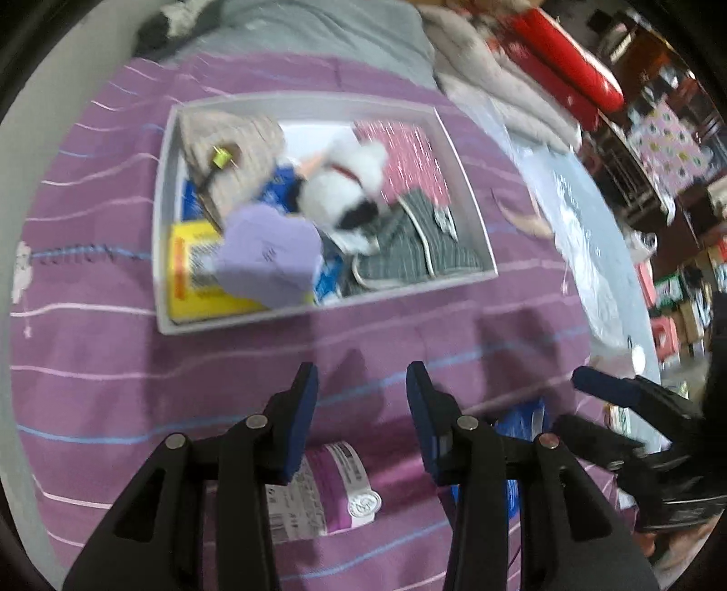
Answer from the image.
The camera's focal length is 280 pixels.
Tell me the distance from the viewpoint to the purple-labelled pack near (317, 490). Answer in a sentence.
=> The camera is separated from the purple-labelled pack near (317, 490) by 111 mm.
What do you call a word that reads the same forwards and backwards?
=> A palindrome
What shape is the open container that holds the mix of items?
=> It is a shallow rectangle.
What's the z-distance of the spot near (409, 245) from the camera? Answer in a sentence.
=> The distance between the camera and the spot near (409, 245) comes out to 187 mm.
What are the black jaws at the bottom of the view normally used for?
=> Gripping and picking up objects
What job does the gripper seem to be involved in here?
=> It seems to be moving assorted items into or out of a box.
